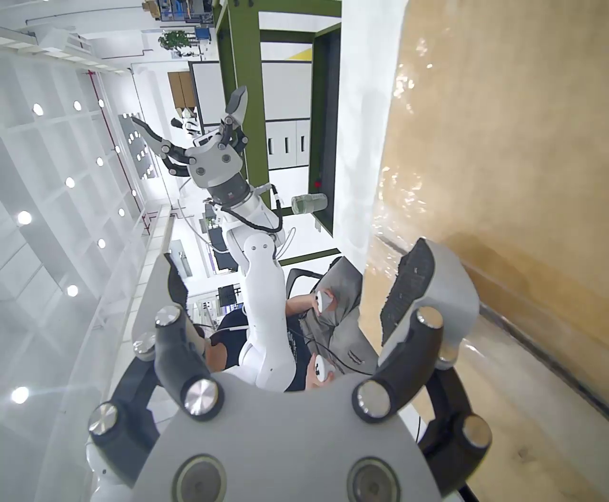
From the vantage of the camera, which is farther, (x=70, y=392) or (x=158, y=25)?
(x=158, y=25)

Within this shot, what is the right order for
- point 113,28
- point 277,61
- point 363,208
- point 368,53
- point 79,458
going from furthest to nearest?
point 113,28 > point 79,458 > point 277,61 > point 363,208 > point 368,53

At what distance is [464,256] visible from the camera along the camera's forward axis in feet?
0.320

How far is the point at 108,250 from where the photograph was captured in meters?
5.124

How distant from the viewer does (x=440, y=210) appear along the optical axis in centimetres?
10.5

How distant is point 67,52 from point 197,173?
682.4 centimetres

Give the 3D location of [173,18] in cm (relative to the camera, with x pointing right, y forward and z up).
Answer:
(-254.0, 435.6, 471.6)

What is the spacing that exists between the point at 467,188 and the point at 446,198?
0.037 feet

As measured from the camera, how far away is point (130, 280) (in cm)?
549.7

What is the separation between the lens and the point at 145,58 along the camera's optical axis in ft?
16.619

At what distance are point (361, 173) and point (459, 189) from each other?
0.348 m

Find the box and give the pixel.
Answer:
[499,167]

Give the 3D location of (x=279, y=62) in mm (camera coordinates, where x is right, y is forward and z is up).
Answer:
(-100, 1384, 1141)

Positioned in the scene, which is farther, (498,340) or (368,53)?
(368,53)

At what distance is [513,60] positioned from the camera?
0.207 ft

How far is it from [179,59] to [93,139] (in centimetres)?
285.3

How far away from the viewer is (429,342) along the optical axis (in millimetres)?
68

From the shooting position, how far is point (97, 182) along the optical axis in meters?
5.133
